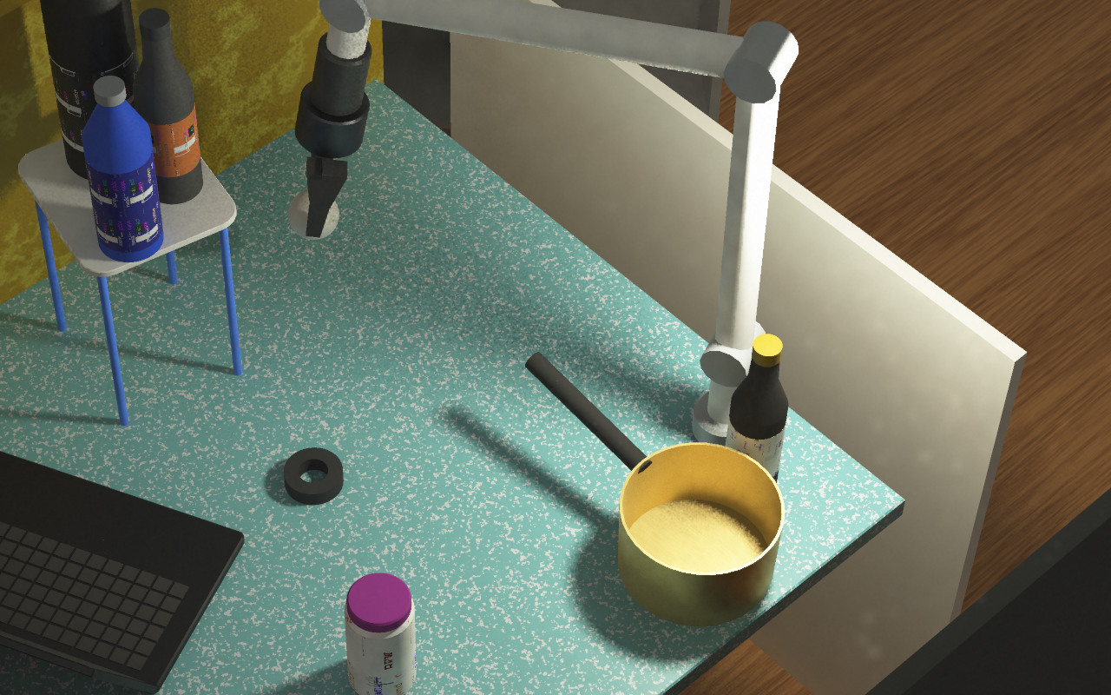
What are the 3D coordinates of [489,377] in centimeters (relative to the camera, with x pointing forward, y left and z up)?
(286.8, 7.3, -3.3)

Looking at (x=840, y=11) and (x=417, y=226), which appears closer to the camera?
(x=417, y=226)

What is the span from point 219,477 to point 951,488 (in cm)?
83.7

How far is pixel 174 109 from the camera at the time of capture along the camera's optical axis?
8.427ft

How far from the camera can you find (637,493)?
2703 mm

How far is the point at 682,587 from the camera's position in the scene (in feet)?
8.552

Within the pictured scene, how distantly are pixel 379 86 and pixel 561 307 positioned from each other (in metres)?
0.422

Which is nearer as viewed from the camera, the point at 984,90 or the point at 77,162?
the point at 77,162

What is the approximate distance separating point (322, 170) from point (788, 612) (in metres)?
1.008

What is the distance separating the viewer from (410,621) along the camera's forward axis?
2.511 metres

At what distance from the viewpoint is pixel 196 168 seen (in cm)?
265.2

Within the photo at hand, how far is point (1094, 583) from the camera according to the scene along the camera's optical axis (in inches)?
90.52

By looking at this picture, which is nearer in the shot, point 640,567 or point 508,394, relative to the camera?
point 640,567

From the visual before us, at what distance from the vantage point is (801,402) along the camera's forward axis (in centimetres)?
309.6

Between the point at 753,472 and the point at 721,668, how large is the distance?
84.6 cm

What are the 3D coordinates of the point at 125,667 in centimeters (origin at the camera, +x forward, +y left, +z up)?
(259.2, 43.4, -32.2)

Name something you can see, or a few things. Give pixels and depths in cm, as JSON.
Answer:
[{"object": "jar", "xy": [380, 635], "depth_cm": 249.7}]

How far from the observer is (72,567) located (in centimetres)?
266.9
